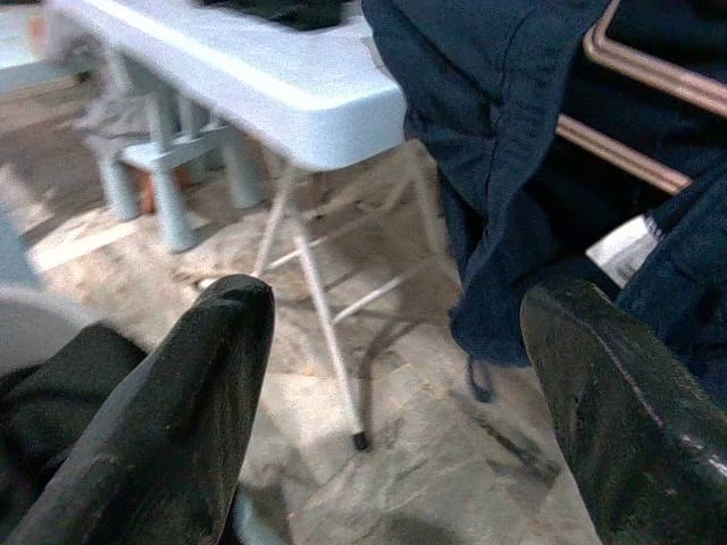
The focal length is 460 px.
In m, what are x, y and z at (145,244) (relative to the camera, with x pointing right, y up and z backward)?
(-0.625, 0.076, -1.291)

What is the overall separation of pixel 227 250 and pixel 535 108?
3.831 ft

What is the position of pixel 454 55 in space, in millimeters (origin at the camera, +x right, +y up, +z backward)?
(48, 119, -250)

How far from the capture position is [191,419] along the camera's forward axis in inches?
2.39

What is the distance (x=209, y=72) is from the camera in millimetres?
331

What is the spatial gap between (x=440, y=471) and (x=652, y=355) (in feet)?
2.89

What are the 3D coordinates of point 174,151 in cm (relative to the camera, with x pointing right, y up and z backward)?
(-47.9, 29.8, -113.3)

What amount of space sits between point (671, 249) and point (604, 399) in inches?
7.18

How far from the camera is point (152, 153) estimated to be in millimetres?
1104

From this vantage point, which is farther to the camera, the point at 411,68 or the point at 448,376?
the point at 448,376

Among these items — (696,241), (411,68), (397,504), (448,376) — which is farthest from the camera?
(448,376)

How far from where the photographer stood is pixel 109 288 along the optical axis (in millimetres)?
1168

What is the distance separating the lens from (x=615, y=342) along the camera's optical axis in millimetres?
70

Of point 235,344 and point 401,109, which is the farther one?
point 401,109

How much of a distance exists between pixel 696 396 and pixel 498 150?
206 millimetres

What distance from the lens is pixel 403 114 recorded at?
0.29 m

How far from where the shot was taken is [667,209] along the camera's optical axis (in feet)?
0.74

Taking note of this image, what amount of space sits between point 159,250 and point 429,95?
46.39 inches

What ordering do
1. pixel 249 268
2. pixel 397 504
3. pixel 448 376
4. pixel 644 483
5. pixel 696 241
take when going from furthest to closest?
pixel 249 268
pixel 448 376
pixel 397 504
pixel 696 241
pixel 644 483

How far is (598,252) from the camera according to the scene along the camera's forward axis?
0.26 m

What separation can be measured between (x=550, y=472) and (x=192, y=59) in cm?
89.3

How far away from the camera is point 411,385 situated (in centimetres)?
99.2

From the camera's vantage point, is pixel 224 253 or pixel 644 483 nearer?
pixel 644 483
